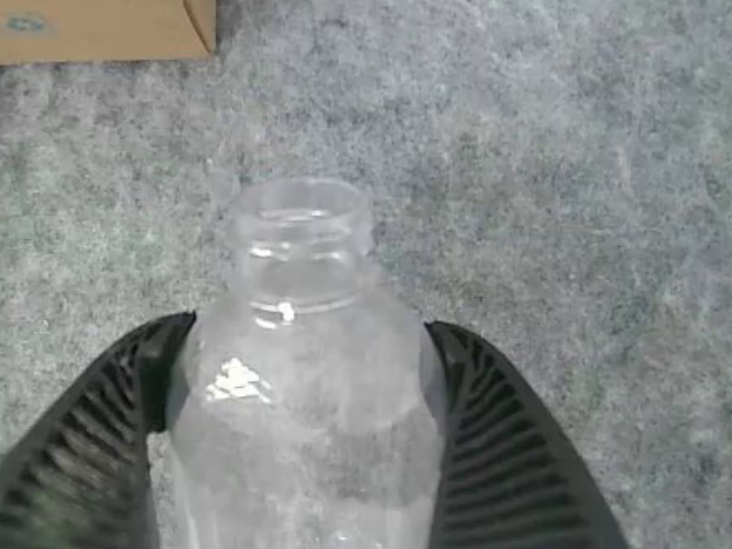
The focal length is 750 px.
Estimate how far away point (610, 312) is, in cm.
18.0
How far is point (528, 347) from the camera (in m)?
0.180
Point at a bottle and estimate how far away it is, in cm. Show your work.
Position in the image: (309, 392)
Edge pixels: (170, 398), (444, 398)
Size in the image = 444 − 170 = 274 px
Actual size ≈ 4.5 cm
Depth = focal length × actual size ÷ size in the image = 750 × 4.5 ÷ 274 = 12.3 cm
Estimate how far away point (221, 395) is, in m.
0.121
